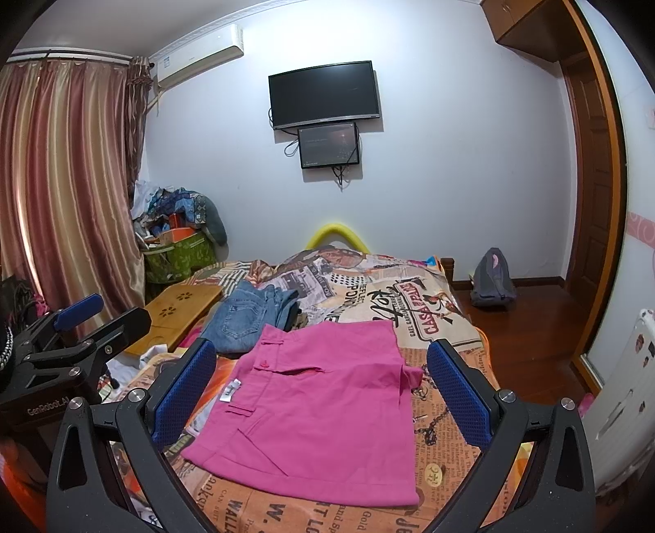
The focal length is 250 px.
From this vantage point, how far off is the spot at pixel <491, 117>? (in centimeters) 123.4 centimeters
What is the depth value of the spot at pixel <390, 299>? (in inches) 26.8 inches
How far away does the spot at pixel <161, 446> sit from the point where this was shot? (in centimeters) 5.5 centimeters
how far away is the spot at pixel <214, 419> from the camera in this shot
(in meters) 0.321 meters
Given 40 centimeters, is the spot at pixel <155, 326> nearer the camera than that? Nope
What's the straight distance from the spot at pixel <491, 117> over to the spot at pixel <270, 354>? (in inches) 77.4 inches
